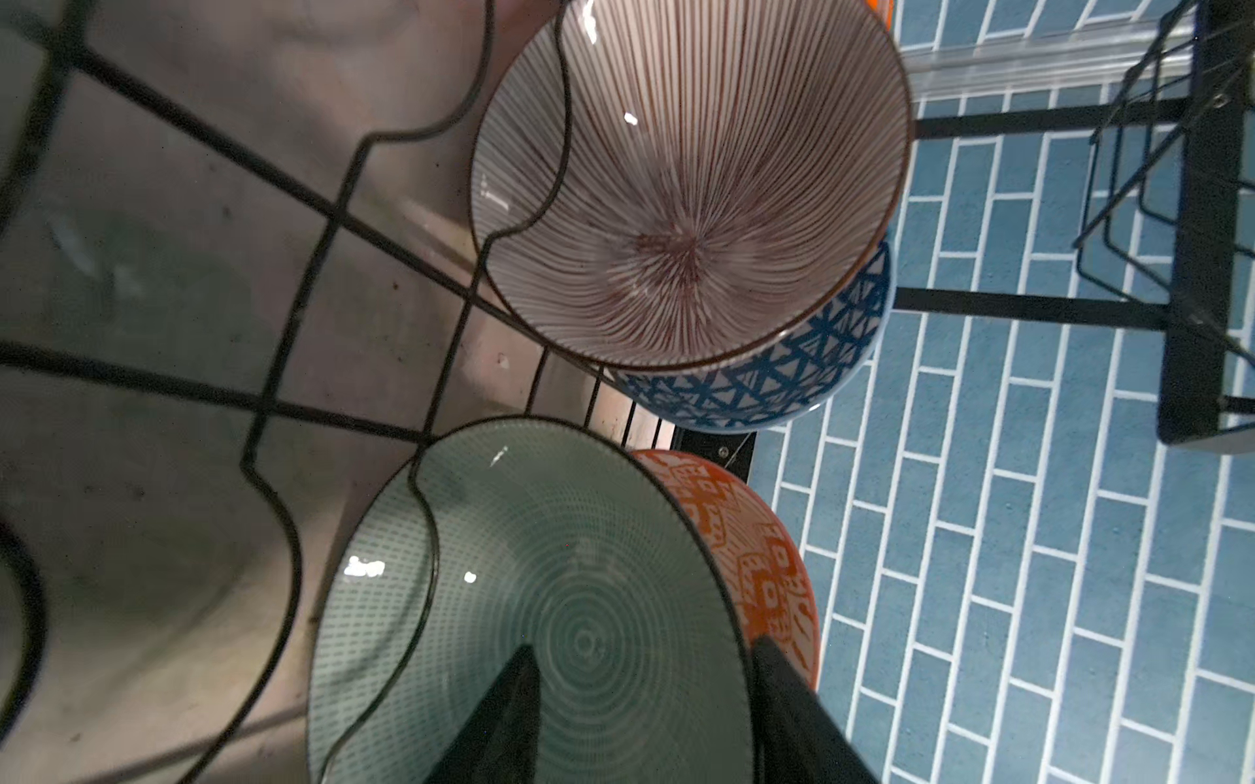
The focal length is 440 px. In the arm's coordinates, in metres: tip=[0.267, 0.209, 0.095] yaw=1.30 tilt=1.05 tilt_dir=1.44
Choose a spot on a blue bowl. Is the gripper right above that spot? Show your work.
Blue bowl: at (746, 387)
Spot straight below the gripper: (435, 560)
Offset right in the picture ≈ 0.097 m
Offset up in the picture ≈ 0.030 m
Picture right, in the arm's axes = (cos(yaw), sin(yaw)) = (cos(1.30), sin(1.30)) = (0.267, 0.964)
Picture up, in the arm's axes = (-sin(yaw), cos(yaw)) = (-0.964, 0.267)
Move = offset right × picture right + offset up × picture up = 0.097 × (0.267, 0.964) + 0.030 × (-0.964, 0.267) = (-0.003, 0.102) m
New position = tip + move = (0.267, 0.209) + (-0.003, 0.102) = (0.264, 0.311) m
Distance to move = √((-0.003)² + 0.102²) = 0.102 m
Lined up (within 0.02 m)? 0.102 ≥ 0.02, so no
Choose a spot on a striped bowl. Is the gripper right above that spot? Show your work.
Striped bowl: at (678, 204)
Spot straight below the gripper: (435, 560)
Offset right in the picture ≈ 0.093 m
Offset up in the picture ≈ 0.090 m
Picture right, in the arm's axes = (cos(yaw), sin(yaw)) = (cos(1.30), sin(1.30)) = (0.267, 0.964)
Picture up, in the arm's axes = (-sin(yaw), cos(yaw)) = (-0.964, 0.267)
Move = offset right × picture right + offset up × picture up = 0.093 × (0.267, 0.964) + 0.090 × (-0.964, 0.267) = (-0.062, 0.114) m
New position = tip + move = (0.267, 0.209) + (-0.062, 0.114) = (0.205, 0.323) m
Distance to move = √((-0.062)² + 0.114²) = 0.130 m
Lined up (within 0.02 m)? 0.130 ≥ 0.02, so no
